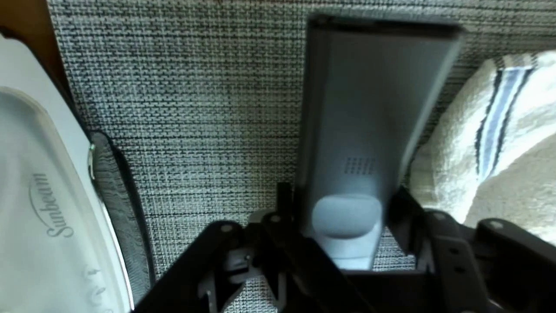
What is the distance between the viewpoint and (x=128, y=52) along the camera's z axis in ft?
0.48

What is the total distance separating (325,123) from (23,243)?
0.424 feet

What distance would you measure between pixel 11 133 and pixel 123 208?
60 millimetres

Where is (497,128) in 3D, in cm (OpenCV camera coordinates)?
(11.1, -1.6, 16.3)

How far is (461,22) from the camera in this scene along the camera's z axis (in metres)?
0.16

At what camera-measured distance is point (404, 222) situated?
0.450 ft

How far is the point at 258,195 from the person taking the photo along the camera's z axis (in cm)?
18.3

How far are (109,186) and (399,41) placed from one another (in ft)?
0.45

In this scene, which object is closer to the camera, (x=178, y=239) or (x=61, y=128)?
(x=61, y=128)

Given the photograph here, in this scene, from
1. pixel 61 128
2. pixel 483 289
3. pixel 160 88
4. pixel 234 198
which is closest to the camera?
pixel 483 289

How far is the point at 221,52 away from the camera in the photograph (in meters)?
0.15

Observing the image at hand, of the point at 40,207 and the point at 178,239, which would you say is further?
the point at 178,239

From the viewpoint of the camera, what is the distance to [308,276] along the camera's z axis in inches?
3.35

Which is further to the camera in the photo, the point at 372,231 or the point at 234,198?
the point at 234,198

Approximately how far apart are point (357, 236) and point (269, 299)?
99 mm

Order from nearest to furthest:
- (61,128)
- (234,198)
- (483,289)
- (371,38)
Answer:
(483,289)
(371,38)
(61,128)
(234,198)

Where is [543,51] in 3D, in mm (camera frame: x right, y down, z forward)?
(137, -56, 165)

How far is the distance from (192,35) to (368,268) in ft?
0.46

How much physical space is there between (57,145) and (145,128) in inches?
1.66

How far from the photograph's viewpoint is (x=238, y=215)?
0.613 feet

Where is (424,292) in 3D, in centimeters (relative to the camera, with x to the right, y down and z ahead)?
(4.0, 3.7, 8.7)

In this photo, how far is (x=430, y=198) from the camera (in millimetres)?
164

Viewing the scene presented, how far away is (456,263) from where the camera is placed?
0.09 metres
